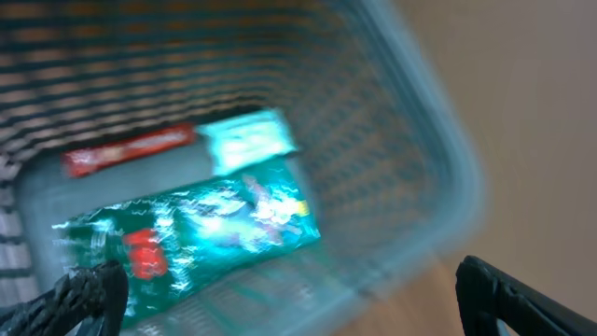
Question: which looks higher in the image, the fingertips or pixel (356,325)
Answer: The fingertips.

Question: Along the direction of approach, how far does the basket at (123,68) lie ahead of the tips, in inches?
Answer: Approximately 9.6 in.

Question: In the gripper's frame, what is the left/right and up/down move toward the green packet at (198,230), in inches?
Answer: Left by 5.1 in / down by 6.6 in.

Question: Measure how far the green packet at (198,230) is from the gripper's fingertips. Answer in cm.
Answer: Approximately 32.1 cm.

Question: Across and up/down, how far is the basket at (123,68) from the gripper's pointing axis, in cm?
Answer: Left by 17.6 cm / up by 3.0 cm.

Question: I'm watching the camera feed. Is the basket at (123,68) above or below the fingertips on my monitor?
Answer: Above.

